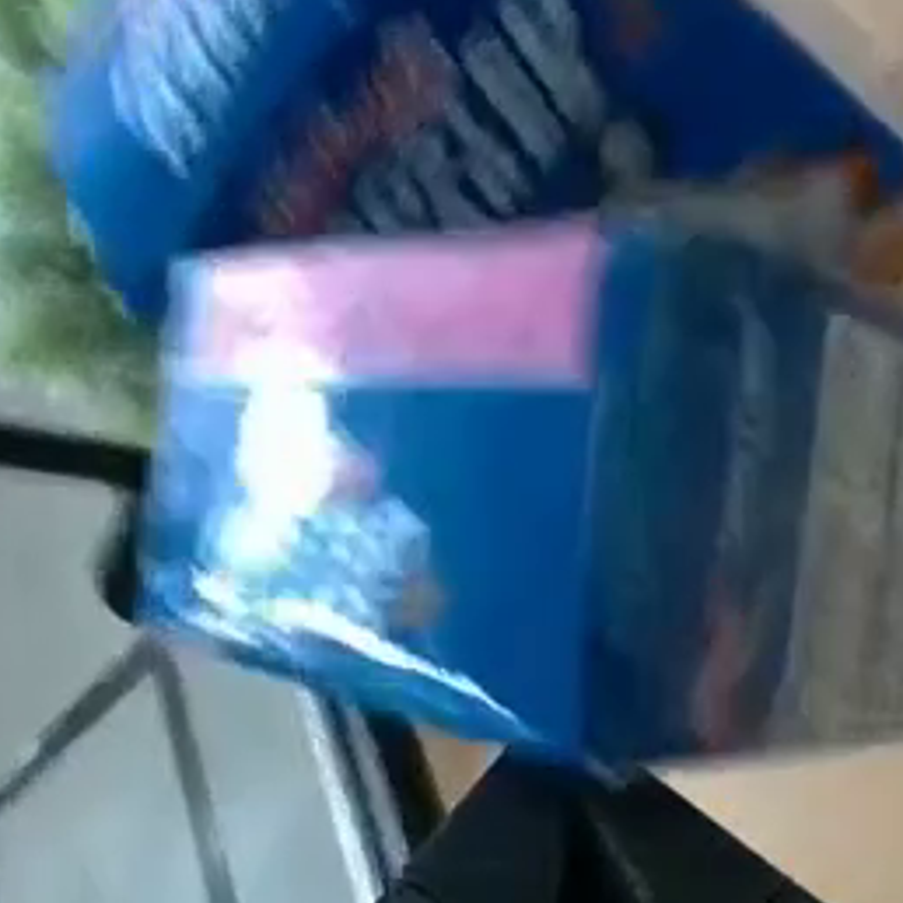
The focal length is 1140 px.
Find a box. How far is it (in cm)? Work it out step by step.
Pixel: (603, 495)
Opposite edges: (615, 762), (682, 231)
Span in the image = √((682 - 615)² + (762 - 231)²) = 535 px
Real span ≈ 4.4 cm
Depth = focal length × real span / span in the image = 1140 × 4.4 / 535 = 9.4 cm
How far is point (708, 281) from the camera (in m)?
0.094
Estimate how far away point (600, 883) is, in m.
0.083
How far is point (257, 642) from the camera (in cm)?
10.7
